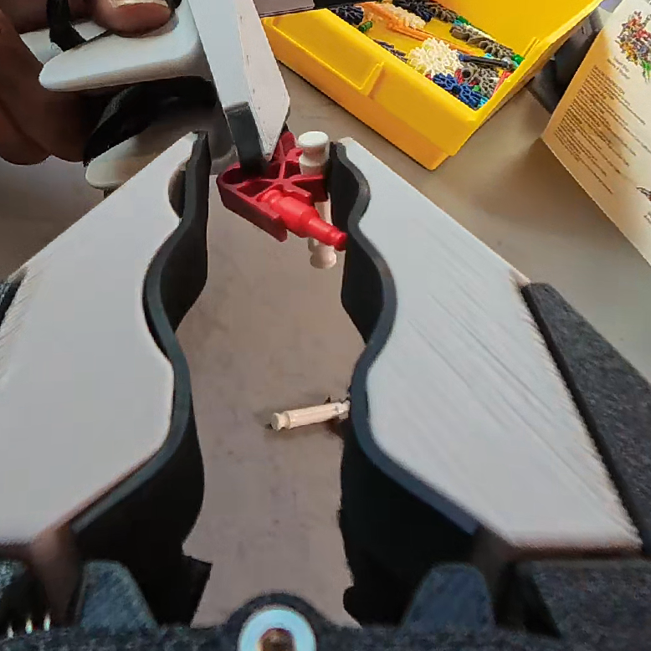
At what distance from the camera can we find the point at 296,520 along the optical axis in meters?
0.23

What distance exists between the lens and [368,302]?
0.10 metres

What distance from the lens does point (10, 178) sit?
0.871 ft

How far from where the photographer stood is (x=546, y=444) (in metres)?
0.08

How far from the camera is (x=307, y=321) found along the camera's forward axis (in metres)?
0.29

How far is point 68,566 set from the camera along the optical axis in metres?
0.07

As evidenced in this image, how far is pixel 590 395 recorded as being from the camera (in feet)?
0.27
